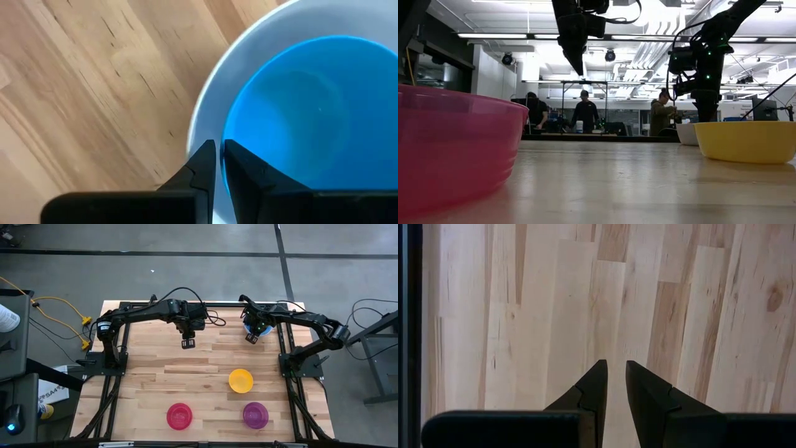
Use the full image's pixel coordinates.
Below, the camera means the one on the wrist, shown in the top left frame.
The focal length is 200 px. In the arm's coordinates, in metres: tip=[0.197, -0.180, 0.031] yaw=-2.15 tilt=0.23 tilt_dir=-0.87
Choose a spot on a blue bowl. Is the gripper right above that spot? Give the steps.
Blue bowl: at (298, 112)
Going straight down, the gripper lands at: (211, 128)
Offset right in the image ≈ 0.064 m
Offset up in the image ≈ 0.014 m
Image right, in the arm's axes = (cos(yaw), sin(yaw)) = (cos(-2.15), sin(-2.15)) = (-0.547, -0.837)
Image up, in the arm's axes = (-sin(yaw), cos(yaw)) = (0.837, -0.547)
Move = offset right · image right + offset up · image up = 0.064 · (-0.547, -0.837) + 0.014 · (0.837, -0.547) = (-0.023, -0.061) m
Goal = tip + move = (0.197, -0.180) + (-0.023, -0.061) = (0.174, -0.241) m
Length of the move = √((-0.023)² + (-0.061)²) = 0.065 m
Lined up (within 0.02 m)? 0.065 ≥ 0.02, so no
